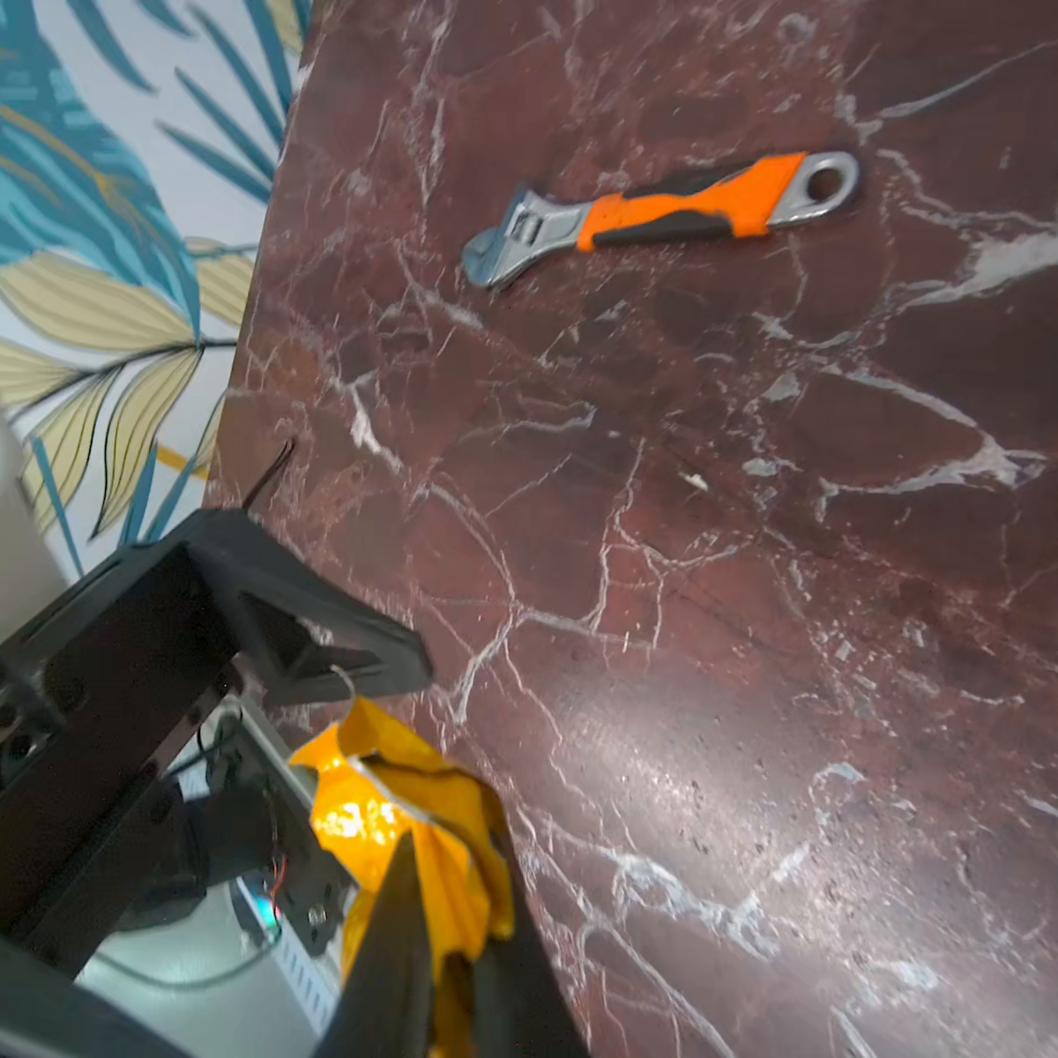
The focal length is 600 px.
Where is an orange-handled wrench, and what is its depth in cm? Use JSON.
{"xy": [779, 192], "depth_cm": 24.3}
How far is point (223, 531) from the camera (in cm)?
17.8
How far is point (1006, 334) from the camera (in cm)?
20.3
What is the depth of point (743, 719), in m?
0.252
